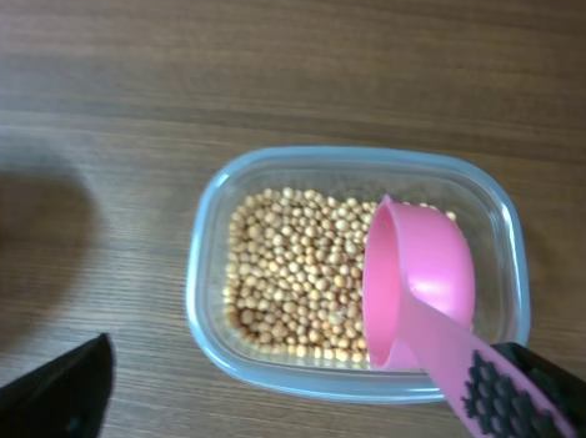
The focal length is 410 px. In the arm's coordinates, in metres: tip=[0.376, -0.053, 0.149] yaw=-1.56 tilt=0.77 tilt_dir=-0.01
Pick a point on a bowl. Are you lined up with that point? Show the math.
Bowl: at (364, 174)
Going straight down, the gripper lands at: (300, 358)
Offset right in the picture ≈ 0.033 m
Offset up in the picture ≈ 0.093 m
Picture right, in the arm's axes = (cos(yaw), sin(yaw)) = (cos(-1.56), sin(-1.56)) = (0.011, -1.000)
Picture up, in the arm's axes = (-sin(yaw), cos(yaw)) = (1.000, 0.011)
Move = offset right × picture right + offset up × picture up = 0.033 × (0.011, -1.000) + 0.093 × (1.000, 0.011) = (0.093, -0.032) m
Target = tip + move = (0.376, -0.053) + (0.093, -0.032) = (0.469, -0.085) m
Distance to move = √(0.093² + (-0.032)²) = 0.098 m
Lined up (within 0.02 m)? 0.098 ≥ 0.02, so no
